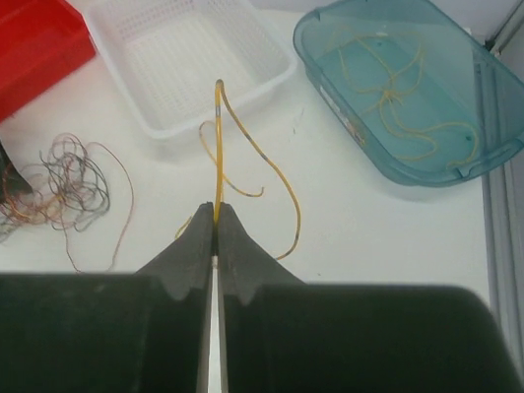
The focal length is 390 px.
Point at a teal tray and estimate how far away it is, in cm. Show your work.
Position in the image: (436, 111)
Opposite edges: (349, 133), (470, 36)
Size in the image = sqrt((470 - 349)**2 + (133 - 36)**2) = 155 px
True size ~ 25.8 cm
Distance from the camera = focal length * true size / size in the image = 390 * 25.8 / 155 = 64.9 cm
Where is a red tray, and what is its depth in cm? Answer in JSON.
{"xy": [12, 37], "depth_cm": 85.3}
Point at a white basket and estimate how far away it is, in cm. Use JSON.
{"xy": [176, 30], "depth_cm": 79.4}
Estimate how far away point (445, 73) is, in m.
0.68
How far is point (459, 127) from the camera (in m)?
0.63
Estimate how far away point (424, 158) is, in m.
0.61
